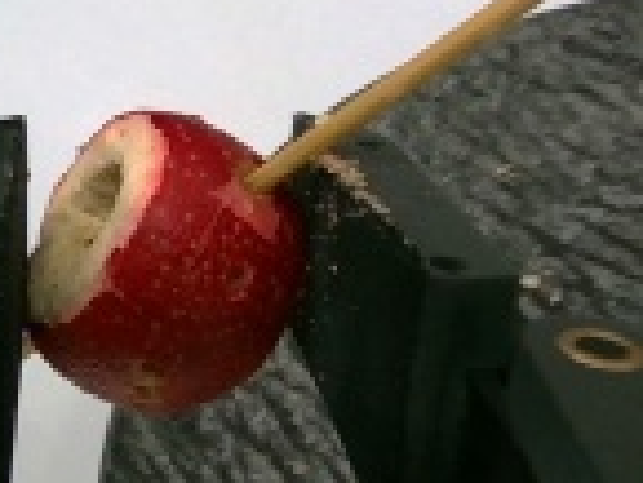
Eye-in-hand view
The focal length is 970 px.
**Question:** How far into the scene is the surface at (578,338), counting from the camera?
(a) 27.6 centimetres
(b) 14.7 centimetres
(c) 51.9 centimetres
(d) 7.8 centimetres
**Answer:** d

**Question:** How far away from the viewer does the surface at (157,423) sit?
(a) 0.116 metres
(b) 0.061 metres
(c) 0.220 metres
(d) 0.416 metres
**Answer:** c

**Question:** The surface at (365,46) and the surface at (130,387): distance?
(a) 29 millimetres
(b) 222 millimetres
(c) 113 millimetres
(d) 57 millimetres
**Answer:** b

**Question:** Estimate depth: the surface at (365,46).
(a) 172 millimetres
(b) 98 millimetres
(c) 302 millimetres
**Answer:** c

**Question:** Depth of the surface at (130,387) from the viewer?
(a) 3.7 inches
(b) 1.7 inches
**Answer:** a

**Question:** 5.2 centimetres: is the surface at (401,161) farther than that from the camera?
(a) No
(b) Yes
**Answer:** b

